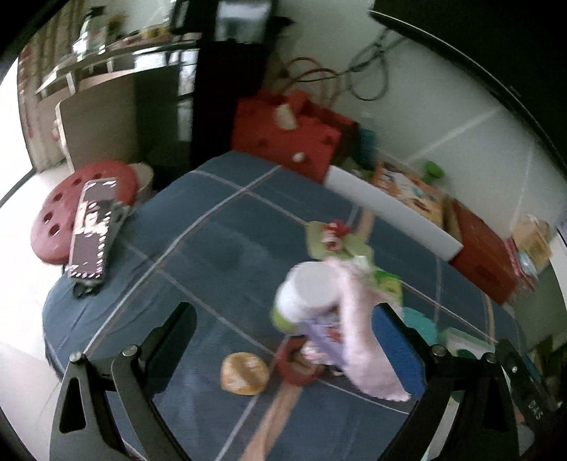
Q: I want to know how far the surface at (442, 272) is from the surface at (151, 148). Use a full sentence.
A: The Euclidean distance from the surface at (442, 272) to the surface at (151, 148) measures 96.0 cm.
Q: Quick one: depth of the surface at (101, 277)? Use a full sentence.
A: From the lens, the surface at (101, 277) is about 22.3 cm away.
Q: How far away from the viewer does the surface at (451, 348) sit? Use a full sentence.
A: The depth at the surface at (451, 348) is 27.1 cm.
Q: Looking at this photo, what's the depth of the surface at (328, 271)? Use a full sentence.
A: The camera sees the surface at (328, 271) at a depth of 21.1 cm.
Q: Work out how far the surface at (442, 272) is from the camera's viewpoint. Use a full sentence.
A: The surface at (442, 272) is at a depth of 40.0 cm.
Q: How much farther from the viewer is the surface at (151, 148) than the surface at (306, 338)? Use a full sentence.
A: Seen from the camera, the surface at (151, 148) lies further off than the surface at (306, 338) by about 37.4 cm.
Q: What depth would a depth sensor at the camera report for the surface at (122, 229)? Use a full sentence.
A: The depth of the surface at (122, 229) is 28.9 cm.
